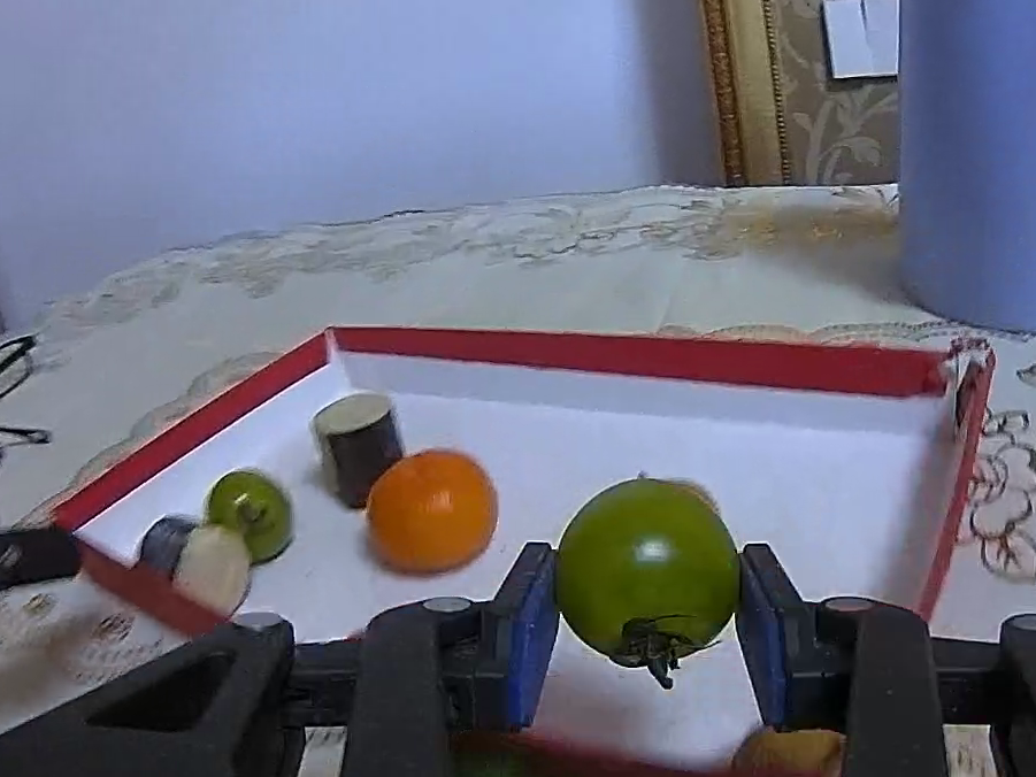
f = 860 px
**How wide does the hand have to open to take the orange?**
Around 4.6 cm.

